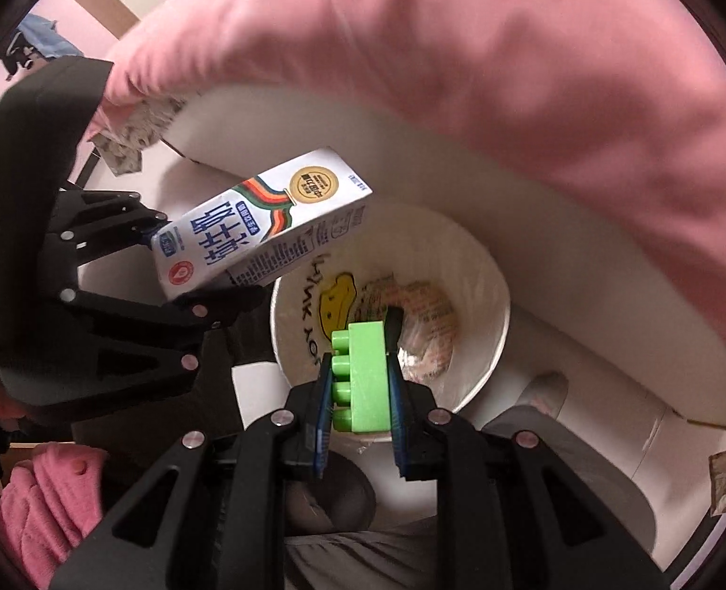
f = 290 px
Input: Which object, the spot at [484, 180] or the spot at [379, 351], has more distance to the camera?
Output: the spot at [484, 180]
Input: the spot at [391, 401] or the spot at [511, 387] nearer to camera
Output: the spot at [391, 401]
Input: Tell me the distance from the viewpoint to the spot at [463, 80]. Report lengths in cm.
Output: 7.4 centimeters
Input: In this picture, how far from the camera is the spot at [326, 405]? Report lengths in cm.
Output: 8.7 centimeters
